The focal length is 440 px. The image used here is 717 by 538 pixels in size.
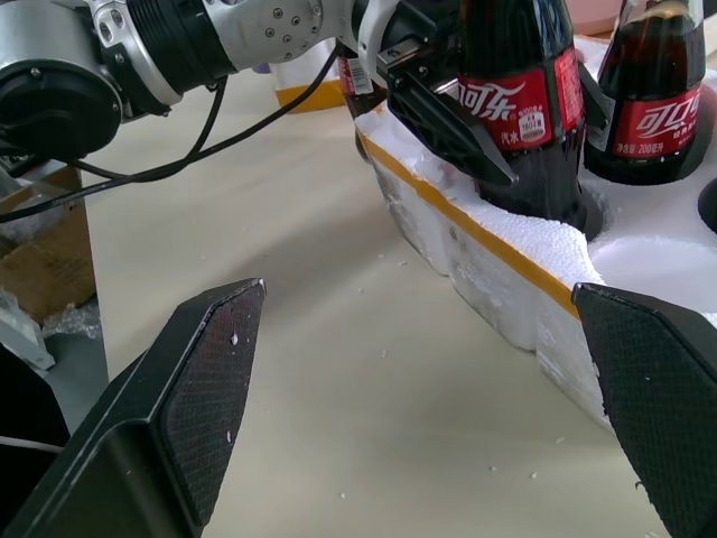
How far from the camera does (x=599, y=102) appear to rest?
9.20 inches

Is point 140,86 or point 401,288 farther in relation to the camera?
point 401,288

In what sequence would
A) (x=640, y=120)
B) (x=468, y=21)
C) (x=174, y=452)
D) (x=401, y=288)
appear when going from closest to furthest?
(x=174, y=452), (x=468, y=21), (x=640, y=120), (x=401, y=288)

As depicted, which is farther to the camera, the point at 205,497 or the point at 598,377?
the point at 598,377

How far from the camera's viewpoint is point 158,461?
0.192 ft

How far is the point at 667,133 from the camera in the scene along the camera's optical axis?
9.10 inches

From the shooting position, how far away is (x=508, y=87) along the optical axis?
187mm

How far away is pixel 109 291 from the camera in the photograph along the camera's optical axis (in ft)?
1.372

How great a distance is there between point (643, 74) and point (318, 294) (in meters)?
0.240

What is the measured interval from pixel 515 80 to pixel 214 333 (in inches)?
6.65

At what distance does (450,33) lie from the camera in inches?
8.10

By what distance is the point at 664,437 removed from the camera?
7.0cm

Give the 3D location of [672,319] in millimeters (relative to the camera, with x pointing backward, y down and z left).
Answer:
(-72, 8, -52)

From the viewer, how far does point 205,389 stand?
0.225 ft

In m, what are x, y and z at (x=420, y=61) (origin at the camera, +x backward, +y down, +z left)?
(-0.207, -0.097, -0.031)

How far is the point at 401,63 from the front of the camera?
0.678ft

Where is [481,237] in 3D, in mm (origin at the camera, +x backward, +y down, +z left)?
(-222, -16, -63)

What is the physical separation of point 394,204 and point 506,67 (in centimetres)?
13.0

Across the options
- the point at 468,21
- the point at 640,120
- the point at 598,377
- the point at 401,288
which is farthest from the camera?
the point at 401,288

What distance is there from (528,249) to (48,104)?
0.246m

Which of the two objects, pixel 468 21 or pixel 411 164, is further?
pixel 411 164

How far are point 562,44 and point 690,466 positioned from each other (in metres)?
0.171

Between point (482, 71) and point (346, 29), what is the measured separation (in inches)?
4.17
